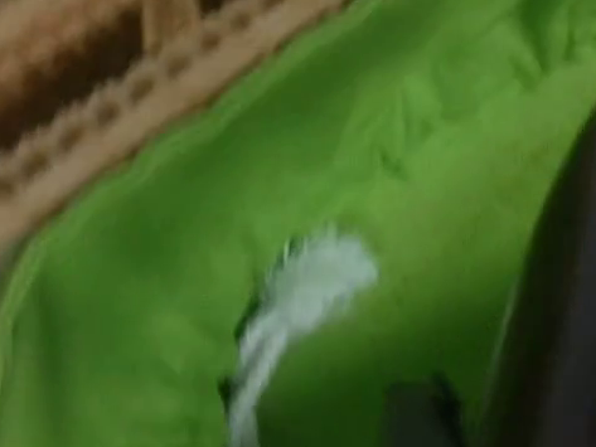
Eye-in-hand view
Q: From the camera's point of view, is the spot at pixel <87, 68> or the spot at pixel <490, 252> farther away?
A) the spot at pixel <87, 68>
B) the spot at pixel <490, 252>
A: B)
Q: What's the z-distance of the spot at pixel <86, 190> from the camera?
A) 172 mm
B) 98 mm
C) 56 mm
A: A)
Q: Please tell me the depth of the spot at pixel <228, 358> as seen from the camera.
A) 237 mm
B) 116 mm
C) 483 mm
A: A)
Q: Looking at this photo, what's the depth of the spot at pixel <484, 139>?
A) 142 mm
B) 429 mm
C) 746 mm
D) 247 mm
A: D)
